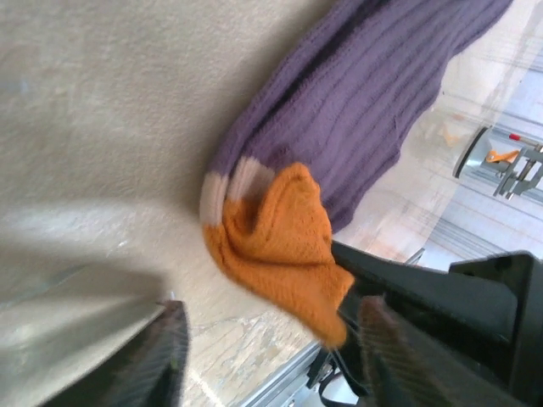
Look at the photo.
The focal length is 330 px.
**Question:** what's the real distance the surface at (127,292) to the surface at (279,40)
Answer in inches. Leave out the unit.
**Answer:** 2.9

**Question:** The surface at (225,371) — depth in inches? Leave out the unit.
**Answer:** 6.5

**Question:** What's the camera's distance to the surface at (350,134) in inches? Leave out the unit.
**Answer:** 5.1

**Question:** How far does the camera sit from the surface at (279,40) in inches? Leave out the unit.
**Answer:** 3.2

